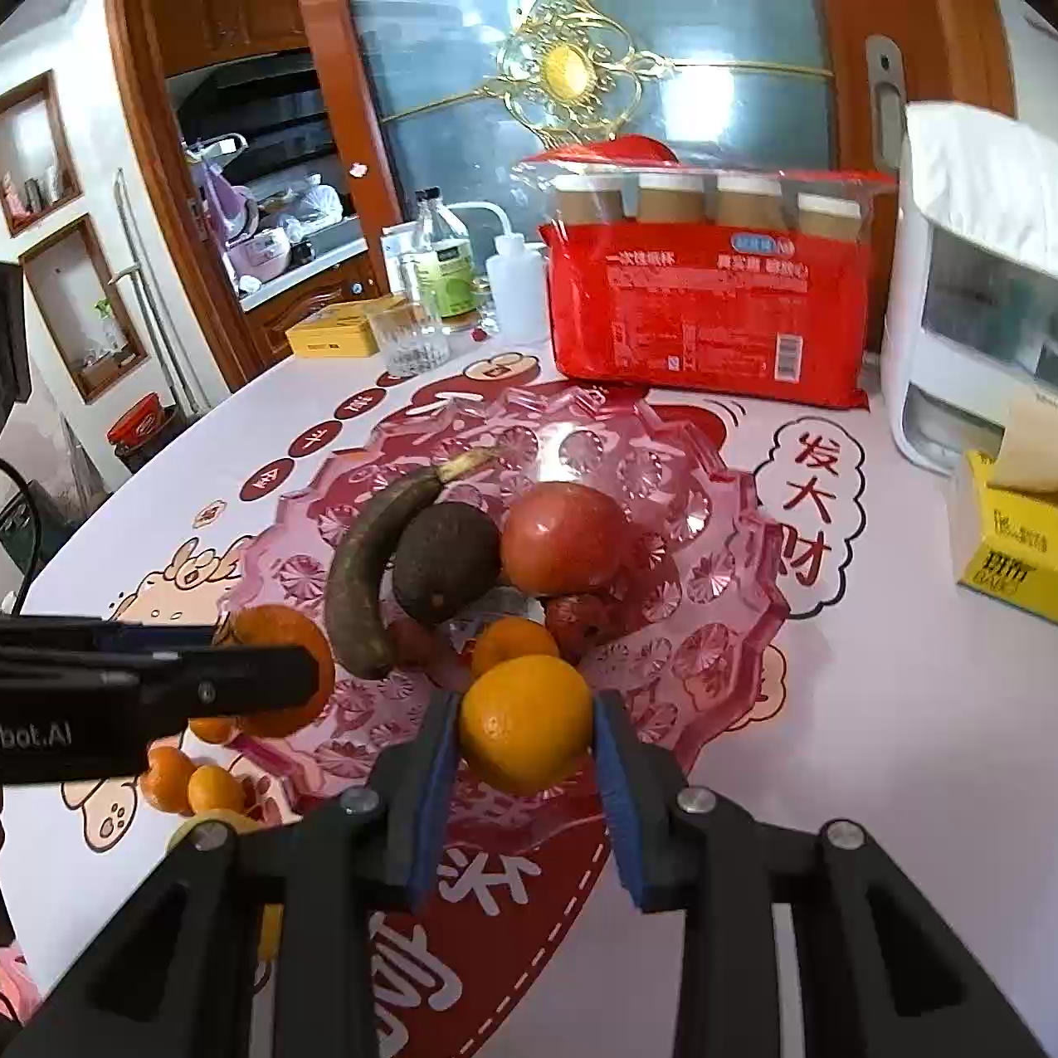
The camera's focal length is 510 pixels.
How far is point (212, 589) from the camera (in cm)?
35.1
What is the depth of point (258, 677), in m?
0.122
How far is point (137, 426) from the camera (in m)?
1.122
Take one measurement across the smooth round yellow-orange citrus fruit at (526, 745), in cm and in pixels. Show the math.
Real size ≈ 3.3 cm
Endpoints: (526, 655), (526, 795)
Apparent size = 795 - 655 = 140 px
